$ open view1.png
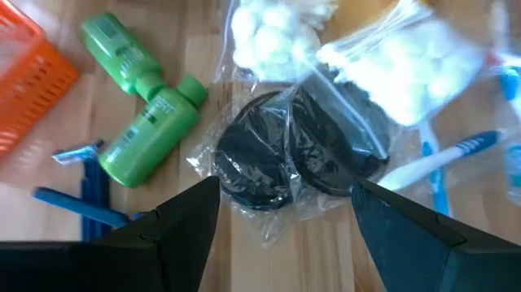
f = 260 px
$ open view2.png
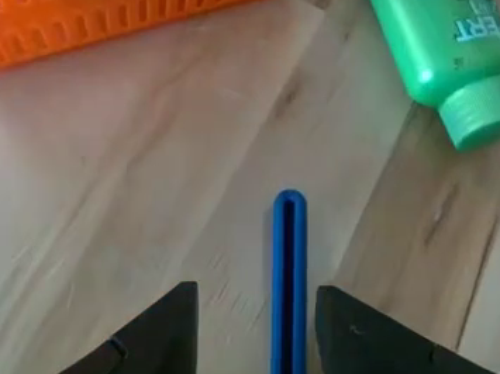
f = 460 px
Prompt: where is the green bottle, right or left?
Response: Right

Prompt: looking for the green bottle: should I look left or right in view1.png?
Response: Left

